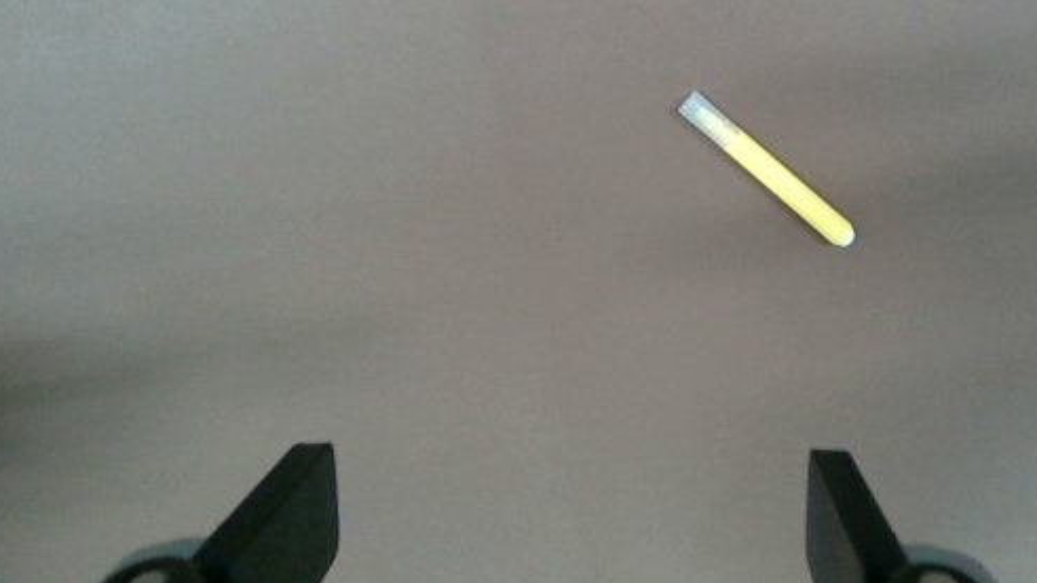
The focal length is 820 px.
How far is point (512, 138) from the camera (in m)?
0.48
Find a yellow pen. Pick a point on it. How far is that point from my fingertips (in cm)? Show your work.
Where the fingertips would meet: pixel (580, 469), depth ≈ 16.4 cm
Yellow pen: pixel (771, 174), depth ≈ 48.5 cm
Forward = object depth − fingertip depth = 48.5 − 16.4 = 32.1 cm
Right of the fingertips ≈ 9.2 cm
Down from the fingertips ≈ -5.9 cm
Distance = √(forward² + right² + down²) = √(32.1² + 9.2² + (-5.9)²) = 33.9 cm
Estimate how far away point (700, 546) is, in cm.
55.4
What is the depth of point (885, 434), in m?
0.54
